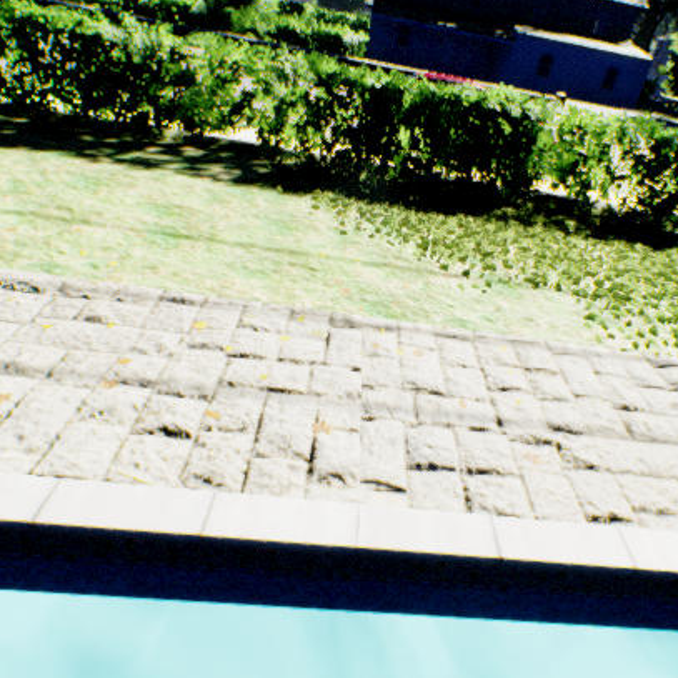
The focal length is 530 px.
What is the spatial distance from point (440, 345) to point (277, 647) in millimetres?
2704

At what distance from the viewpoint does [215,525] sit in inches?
121

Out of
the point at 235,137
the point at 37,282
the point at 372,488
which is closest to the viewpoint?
the point at 372,488

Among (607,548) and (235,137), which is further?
(235,137)

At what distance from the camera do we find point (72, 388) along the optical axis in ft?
13.0

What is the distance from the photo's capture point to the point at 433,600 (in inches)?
133

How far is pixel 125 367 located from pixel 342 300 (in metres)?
2.17

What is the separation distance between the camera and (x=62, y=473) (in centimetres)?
333

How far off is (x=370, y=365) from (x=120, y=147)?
22.2 feet

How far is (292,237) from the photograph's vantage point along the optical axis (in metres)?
6.78

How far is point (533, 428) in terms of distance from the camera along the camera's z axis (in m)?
4.12

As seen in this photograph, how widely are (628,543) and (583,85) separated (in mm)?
41374

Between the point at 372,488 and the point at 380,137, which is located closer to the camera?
the point at 372,488

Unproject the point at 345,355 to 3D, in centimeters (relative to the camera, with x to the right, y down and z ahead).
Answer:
(8, 13, 468)

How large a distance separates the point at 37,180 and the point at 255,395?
16.9ft

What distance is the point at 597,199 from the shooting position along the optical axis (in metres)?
10.1

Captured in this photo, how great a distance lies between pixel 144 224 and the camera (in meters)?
6.51

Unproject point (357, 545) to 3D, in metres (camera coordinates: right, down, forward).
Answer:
(0.12, 1.13, 3.05)

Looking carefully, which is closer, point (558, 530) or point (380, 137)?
point (558, 530)

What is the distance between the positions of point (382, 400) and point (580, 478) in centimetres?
155

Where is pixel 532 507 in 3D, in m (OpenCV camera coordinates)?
(1.28, 1.09, 3.45)

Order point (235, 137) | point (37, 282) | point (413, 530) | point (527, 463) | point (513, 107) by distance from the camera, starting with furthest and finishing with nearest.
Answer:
1. point (235, 137)
2. point (513, 107)
3. point (37, 282)
4. point (527, 463)
5. point (413, 530)

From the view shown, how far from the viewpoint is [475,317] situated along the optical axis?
220 inches
